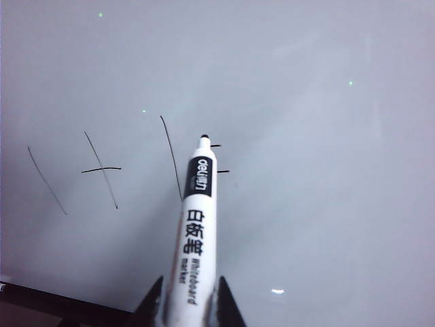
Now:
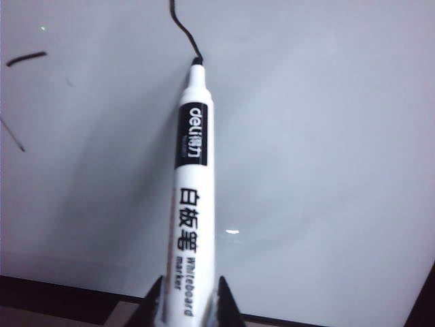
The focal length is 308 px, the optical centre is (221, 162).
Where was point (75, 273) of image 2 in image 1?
hidden
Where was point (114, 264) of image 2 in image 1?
hidden
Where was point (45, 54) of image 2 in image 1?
[228, 170]
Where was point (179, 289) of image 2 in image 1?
on the gripper
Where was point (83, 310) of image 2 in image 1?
out of view
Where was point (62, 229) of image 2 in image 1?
hidden
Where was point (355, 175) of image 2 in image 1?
[406, 249]
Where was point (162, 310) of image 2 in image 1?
on the gripper
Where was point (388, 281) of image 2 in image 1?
out of view
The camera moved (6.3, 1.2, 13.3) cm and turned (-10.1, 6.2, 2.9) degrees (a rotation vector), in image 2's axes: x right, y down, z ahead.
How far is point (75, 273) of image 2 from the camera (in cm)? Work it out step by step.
Match in image 1: hidden, so can't triangulate
Depth by eye ≈ 36.0 cm
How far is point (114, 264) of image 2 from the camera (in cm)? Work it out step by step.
Match in image 1: hidden, so can't triangulate
Depth by eye ≈ 32.0 cm
